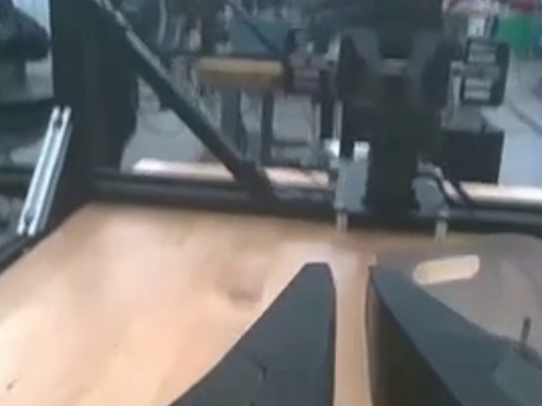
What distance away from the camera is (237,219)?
735 millimetres

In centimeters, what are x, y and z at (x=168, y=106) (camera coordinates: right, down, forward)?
(-11.1, -10.6, 71.7)

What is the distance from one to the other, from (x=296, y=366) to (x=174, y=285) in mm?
511

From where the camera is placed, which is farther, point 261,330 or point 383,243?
point 383,243

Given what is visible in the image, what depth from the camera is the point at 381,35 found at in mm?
557

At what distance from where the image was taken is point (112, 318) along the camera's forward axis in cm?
51.4

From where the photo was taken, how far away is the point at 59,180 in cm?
72.6

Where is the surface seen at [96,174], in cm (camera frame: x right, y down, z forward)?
(-20.2, -3.3, 76.5)

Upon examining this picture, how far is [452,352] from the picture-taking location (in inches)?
2.89

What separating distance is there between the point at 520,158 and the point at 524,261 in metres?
3.42

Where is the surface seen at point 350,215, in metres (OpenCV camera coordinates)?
(0.087, 0.013, 0.715)

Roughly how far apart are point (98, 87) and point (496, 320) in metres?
0.49

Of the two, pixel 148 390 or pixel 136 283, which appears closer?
pixel 148 390

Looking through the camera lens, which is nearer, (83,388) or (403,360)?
(403,360)

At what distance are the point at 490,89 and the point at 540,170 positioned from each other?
10.464 ft

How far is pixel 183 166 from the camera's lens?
2.732ft

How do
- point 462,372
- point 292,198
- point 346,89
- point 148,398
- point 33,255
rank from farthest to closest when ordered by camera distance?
1. point 292,198
2. point 33,255
3. point 346,89
4. point 148,398
5. point 462,372

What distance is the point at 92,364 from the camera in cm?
45.2

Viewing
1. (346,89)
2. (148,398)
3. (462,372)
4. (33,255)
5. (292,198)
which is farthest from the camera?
(292,198)

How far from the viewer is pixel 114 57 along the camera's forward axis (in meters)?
0.73

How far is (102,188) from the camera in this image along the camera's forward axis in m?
0.76

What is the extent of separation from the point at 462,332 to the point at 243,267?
538mm

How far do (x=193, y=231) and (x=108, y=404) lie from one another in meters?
0.30
